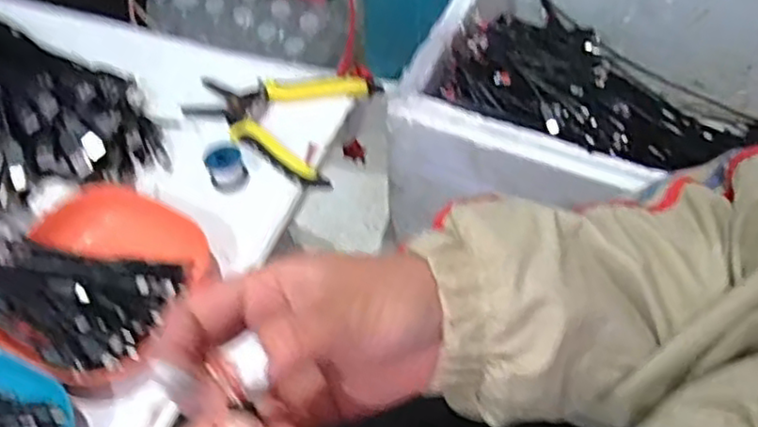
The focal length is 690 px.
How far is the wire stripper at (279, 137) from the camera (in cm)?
59.3
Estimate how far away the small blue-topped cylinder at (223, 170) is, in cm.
55.2
